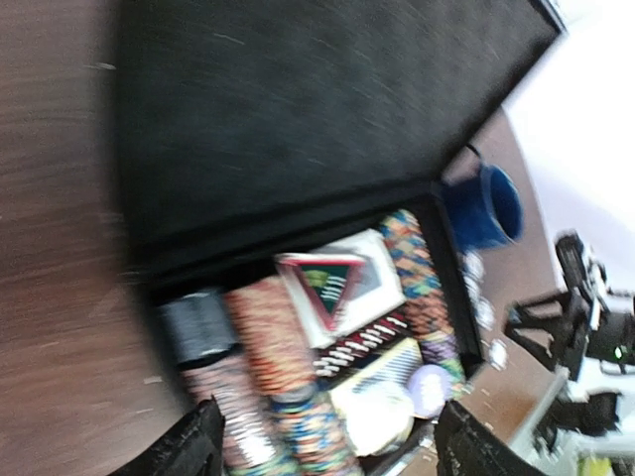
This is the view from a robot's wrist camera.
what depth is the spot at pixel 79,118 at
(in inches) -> 7.2 inches
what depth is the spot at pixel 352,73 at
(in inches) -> 5.9 inches
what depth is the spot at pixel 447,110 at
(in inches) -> 9.3 inches
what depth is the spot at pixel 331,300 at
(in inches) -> 9.2 inches
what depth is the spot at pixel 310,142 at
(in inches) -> 7.1 inches
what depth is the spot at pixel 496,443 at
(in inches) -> 2.5 inches
